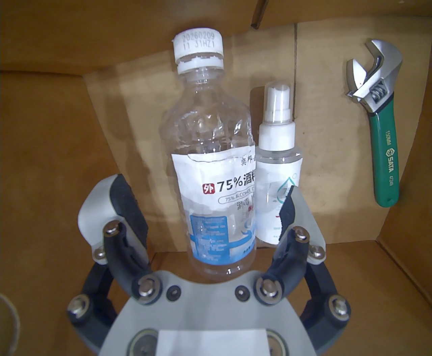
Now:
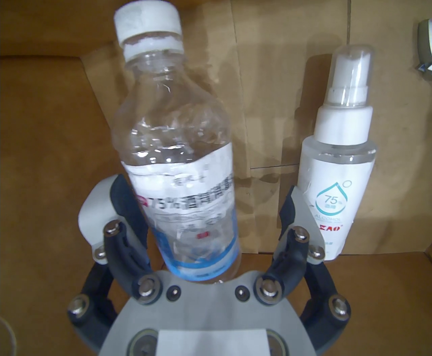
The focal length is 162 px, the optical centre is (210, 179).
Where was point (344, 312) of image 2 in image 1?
on the gripper
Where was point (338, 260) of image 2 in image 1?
hidden
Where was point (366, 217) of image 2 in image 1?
[321, 210]
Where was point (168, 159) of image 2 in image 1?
moved
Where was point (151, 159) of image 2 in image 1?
moved
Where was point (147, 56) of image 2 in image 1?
moved
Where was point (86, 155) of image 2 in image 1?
[84, 159]
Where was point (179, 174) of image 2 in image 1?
moved
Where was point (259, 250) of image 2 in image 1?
hidden
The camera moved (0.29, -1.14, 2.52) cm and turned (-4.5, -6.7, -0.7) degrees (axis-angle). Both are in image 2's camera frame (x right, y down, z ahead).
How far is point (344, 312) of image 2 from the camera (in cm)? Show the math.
In image 1: it moves with the camera, so can't triangulate
Depth ≈ 5.6 cm
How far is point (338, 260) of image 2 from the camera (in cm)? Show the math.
In image 1: hidden, so can't triangulate
Depth ≈ 15.9 cm
